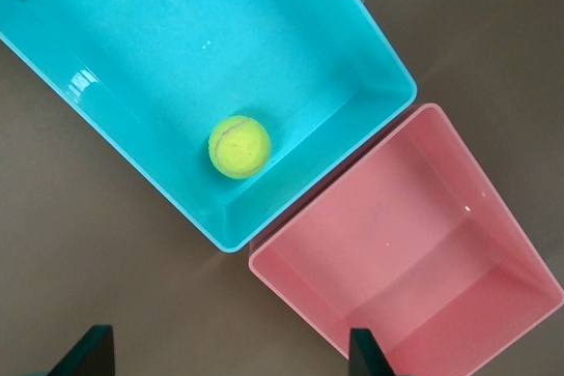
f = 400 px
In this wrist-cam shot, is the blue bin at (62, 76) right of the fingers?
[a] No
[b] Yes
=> [a]
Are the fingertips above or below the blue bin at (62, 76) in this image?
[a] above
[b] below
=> [b]
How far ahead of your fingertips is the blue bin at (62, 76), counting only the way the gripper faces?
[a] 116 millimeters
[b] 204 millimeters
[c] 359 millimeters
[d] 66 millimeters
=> [b]
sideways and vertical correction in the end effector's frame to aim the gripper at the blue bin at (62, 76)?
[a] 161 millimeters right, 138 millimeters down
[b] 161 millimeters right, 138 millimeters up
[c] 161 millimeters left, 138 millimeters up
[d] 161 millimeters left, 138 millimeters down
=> [c]
